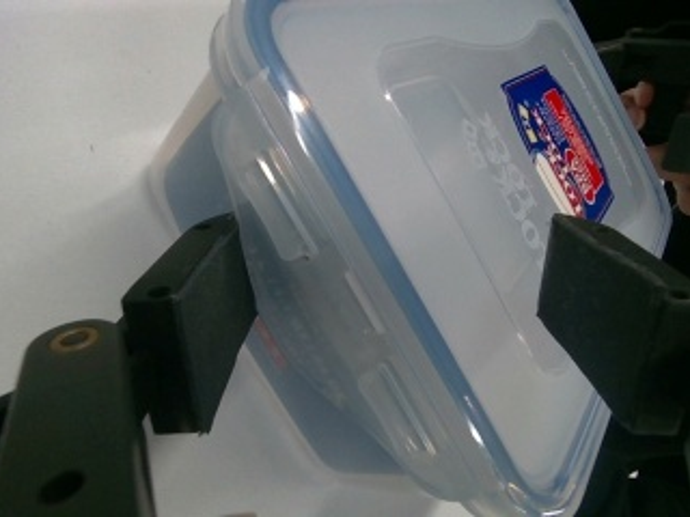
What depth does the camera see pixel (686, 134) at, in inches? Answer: Approximately 6.8 inches.
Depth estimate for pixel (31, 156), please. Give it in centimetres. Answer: Approximately 11.4 centimetres.
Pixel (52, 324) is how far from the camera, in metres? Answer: Approximately 0.105 metres.
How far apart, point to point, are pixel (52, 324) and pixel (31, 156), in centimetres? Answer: Approximately 4.1 centimetres.
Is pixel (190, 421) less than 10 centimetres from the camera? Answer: Yes.
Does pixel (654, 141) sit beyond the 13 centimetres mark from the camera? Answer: Yes.
